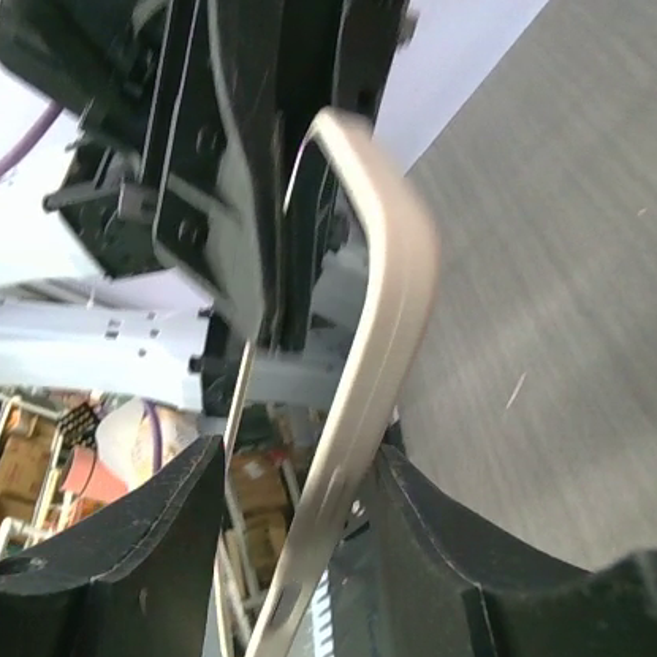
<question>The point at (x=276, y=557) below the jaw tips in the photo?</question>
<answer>yes</answer>
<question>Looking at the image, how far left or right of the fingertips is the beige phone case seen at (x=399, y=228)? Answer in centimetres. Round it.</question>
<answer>2 cm right</answer>
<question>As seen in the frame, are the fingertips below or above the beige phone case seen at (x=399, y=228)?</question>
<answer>below</answer>
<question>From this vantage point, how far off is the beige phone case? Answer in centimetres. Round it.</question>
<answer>11 cm</answer>
